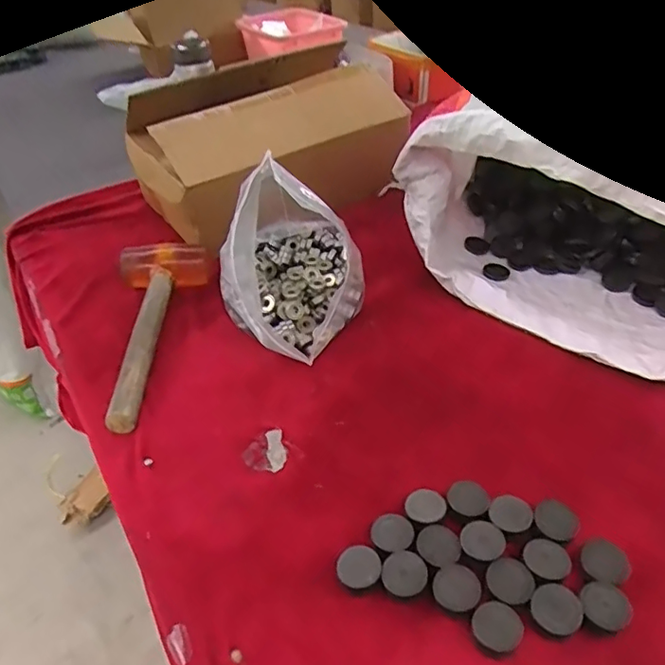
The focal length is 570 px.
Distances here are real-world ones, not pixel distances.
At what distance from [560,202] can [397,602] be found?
0.546 m

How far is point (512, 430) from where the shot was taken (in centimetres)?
53.5

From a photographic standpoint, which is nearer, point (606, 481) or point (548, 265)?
point (606, 481)

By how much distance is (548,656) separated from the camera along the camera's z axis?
1.237ft

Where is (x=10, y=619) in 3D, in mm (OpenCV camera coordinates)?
(-687, 612, 1210)

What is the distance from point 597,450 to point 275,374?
0.319m

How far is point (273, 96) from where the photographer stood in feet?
2.658

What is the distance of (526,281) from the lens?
69.5cm

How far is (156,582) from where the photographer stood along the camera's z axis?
1.432 ft

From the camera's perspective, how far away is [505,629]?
1.270ft

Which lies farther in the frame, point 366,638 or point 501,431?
point 501,431

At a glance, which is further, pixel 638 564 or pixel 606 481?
pixel 606 481

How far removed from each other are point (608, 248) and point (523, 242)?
101mm

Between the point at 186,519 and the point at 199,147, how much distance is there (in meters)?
0.488

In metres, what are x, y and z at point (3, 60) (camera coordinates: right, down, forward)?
(-0.956, -0.791, 1.645)

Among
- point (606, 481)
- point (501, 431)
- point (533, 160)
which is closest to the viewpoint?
point (606, 481)

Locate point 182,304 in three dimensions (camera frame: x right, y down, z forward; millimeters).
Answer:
(-180, -33, 678)

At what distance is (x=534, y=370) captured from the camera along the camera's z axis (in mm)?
582

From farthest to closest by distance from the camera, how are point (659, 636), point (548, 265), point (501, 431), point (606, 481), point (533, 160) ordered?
point (548, 265), point (533, 160), point (501, 431), point (606, 481), point (659, 636)

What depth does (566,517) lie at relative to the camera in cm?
43.8

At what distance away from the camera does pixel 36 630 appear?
1.200 metres

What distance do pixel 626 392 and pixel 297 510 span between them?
332 millimetres

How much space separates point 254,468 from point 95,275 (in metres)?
0.405
